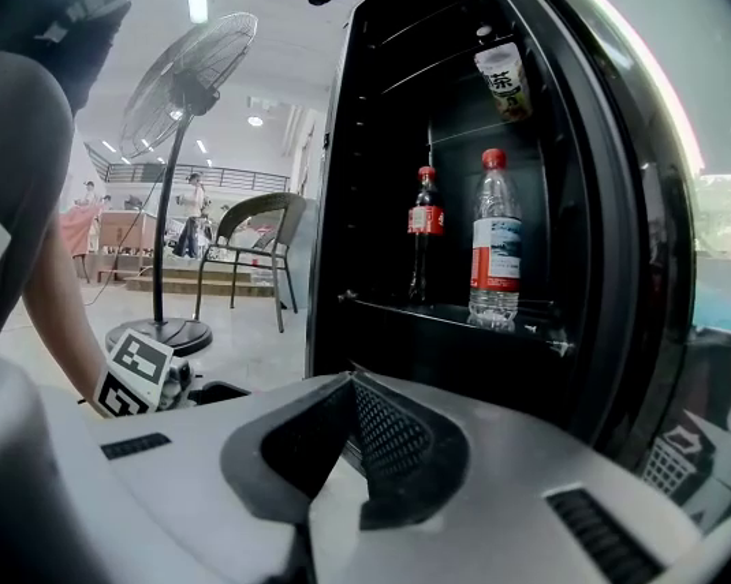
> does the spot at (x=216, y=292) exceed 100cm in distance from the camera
Yes
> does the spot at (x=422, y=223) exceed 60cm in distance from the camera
No
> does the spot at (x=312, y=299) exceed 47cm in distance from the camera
No
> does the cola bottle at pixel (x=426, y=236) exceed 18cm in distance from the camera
Yes
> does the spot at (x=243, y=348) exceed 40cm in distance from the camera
Yes
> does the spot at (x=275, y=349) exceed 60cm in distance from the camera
Yes
